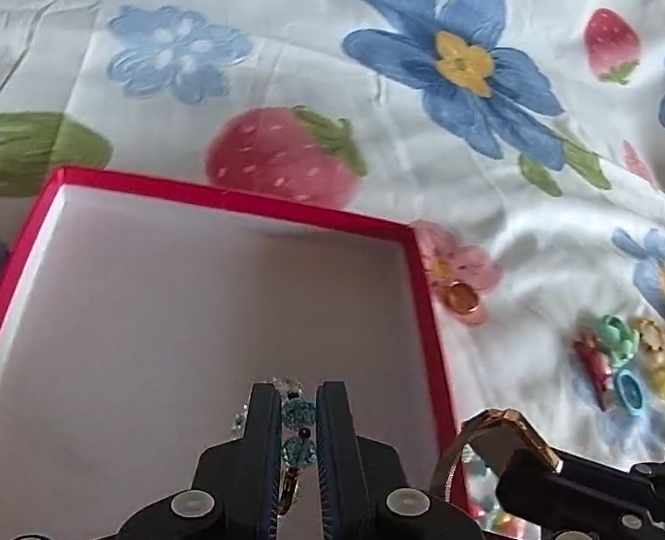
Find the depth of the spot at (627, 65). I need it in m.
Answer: Around 0.659 meters.
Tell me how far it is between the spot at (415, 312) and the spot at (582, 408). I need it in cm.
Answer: 14.0 centimeters or so.
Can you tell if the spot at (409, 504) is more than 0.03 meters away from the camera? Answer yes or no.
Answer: yes
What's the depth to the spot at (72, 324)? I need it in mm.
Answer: Estimated at 239 millimeters.
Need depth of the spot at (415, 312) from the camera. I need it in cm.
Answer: 29.9 centimeters.
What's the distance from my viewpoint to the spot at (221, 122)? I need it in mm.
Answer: About 372 millimeters from the camera.
